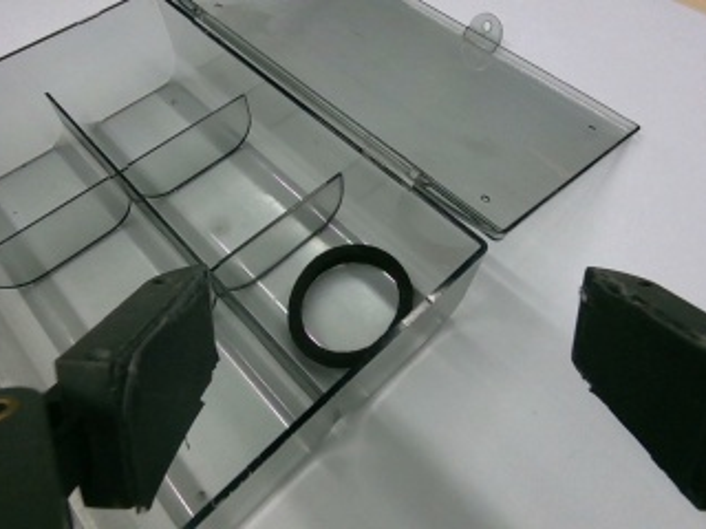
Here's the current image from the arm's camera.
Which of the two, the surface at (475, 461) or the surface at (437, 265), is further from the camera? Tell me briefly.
The surface at (437, 265), by depth.
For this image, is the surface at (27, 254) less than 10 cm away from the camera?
no
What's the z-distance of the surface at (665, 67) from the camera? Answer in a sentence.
That's 23.9 cm.
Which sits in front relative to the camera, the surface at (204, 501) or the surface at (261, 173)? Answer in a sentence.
The surface at (204, 501) is the nearer one.
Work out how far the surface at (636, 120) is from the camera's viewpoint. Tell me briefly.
22.2 cm.
